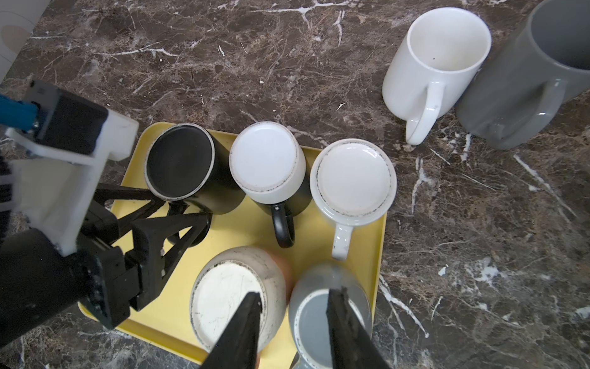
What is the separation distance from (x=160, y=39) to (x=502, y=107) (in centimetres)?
54.4

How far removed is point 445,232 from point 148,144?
442 millimetres

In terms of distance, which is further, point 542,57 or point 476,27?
point 476,27

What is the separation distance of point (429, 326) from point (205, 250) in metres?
0.282

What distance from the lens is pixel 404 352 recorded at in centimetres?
23.4

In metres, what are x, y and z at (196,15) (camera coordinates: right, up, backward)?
(-0.192, 0.307, -0.403)

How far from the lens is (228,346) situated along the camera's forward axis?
0.063 meters

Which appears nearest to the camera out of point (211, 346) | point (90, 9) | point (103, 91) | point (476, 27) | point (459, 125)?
point (211, 346)

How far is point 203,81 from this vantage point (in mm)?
362

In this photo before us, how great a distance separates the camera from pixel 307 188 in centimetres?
24.3

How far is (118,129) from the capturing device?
137mm

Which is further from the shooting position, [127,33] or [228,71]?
[127,33]

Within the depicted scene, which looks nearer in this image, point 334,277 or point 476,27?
point 334,277

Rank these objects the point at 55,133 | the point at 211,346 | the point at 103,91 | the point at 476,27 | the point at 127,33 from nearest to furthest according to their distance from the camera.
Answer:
1. the point at 55,133
2. the point at 211,346
3. the point at 476,27
4. the point at 103,91
5. the point at 127,33

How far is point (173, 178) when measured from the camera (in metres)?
0.213

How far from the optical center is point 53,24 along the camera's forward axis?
0.457 meters

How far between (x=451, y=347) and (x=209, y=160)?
1.036ft

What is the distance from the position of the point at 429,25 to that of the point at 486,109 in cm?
11.0

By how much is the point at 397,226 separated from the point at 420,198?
45mm

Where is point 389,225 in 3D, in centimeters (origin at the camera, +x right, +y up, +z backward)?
(11.8, -4.8, -26.7)

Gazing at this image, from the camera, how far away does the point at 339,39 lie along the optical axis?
0.344m

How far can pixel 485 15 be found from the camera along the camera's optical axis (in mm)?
320

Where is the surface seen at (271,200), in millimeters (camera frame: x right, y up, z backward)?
(-23, -14, -204)
